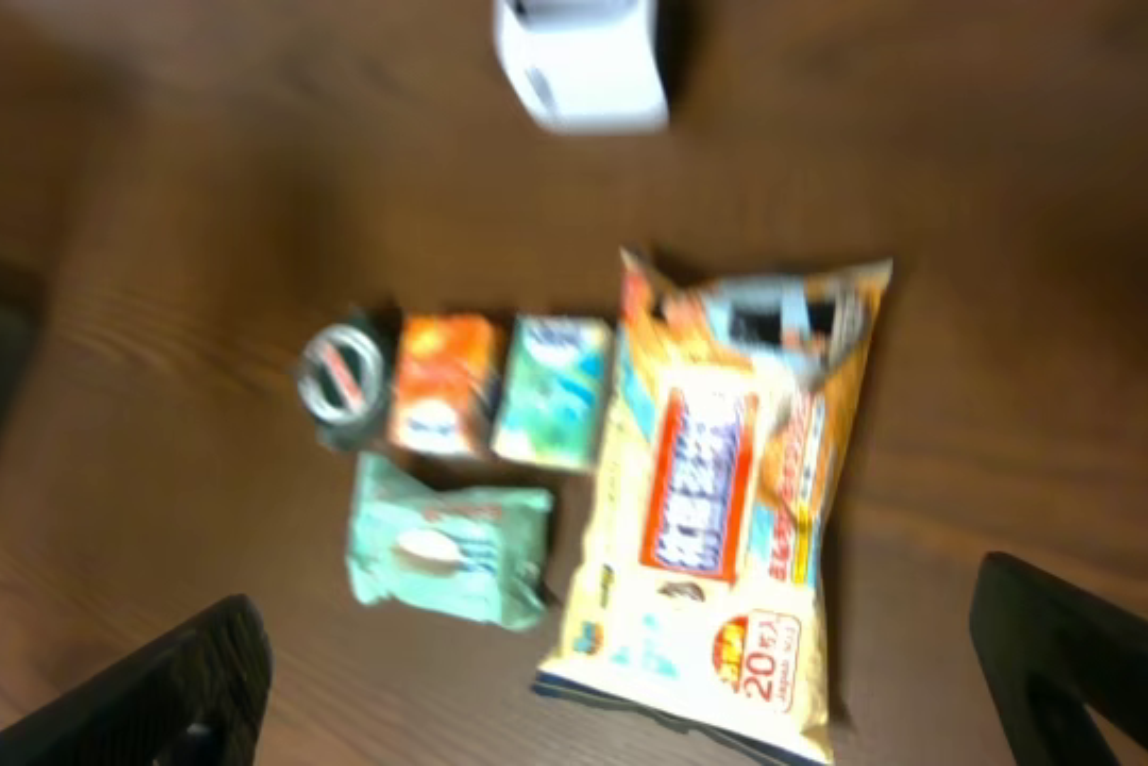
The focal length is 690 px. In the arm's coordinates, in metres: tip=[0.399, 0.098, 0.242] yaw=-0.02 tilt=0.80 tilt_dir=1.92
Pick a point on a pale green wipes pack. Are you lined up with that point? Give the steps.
Pale green wipes pack: pixel (445, 545)
Where the gripper would land if it went straight down: (773, 609)
Error right in the picture ≈ -0.155 m
Error up in the picture ≈ 0.027 m
Picture right, in the arm's axes = (cos(yaw), sin(yaw)) = (cos(-0.02), sin(-0.02)) = (1.000, -0.020)
Picture up, in the arm's axes = (-sin(yaw), cos(yaw)) = (0.020, 1.000)
Move = error right · picture right + error up · picture up = -0.155 · (1.000, -0.020) + 0.027 · (0.020, 1.000) = (-0.154, 0.030) m
New position = tip + move = (0.399, 0.098) + (-0.154, 0.030) = (0.245, 0.128) m
Distance to move = √((-0.154)² + 0.030²) = 0.157 m
Lined up (within 0.02 m)? 0.157 ≥ 0.02, so no
